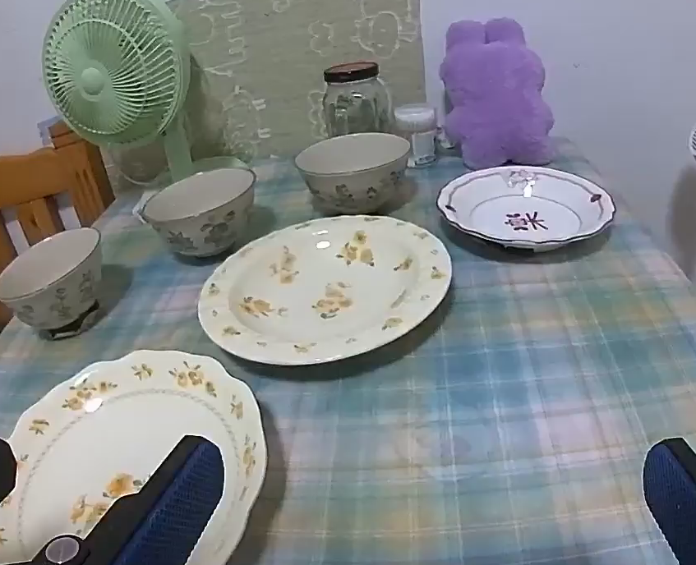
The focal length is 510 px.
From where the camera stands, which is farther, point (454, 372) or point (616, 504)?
point (454, 372)

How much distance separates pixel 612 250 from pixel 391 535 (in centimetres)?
33.7

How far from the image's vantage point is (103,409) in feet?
1.10

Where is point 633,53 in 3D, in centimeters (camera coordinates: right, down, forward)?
(42.3, -36.0, 62.8)

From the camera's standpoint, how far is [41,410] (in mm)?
319

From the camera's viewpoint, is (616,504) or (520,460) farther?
(520,460)

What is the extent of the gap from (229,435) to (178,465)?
21.3 cm

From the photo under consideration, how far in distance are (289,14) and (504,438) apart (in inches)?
25.14

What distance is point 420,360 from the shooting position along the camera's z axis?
35.1 centimetres

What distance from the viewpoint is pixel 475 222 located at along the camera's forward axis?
19.40 inches

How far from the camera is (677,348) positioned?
1.016 ft

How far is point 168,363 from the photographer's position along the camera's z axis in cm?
34.4

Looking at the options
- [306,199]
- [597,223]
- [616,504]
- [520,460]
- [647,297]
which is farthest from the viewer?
[306,199]

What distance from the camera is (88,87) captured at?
0.51 meters

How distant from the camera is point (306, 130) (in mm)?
757

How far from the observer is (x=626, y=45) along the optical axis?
623 millimetres

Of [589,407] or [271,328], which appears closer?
[589,407]

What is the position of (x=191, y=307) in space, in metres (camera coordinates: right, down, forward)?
(-0.146, 0.022, 0.456)

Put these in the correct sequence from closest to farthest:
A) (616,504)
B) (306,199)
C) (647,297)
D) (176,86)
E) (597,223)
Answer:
1. (616,504)
2. (647,297)
3. (597,223)
4. (176,86)
5. (306,199)

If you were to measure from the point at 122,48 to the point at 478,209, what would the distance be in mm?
434

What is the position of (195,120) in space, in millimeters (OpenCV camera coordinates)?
(-249, -256, 758)

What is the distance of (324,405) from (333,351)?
0.124ft

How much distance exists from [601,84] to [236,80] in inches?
21.99
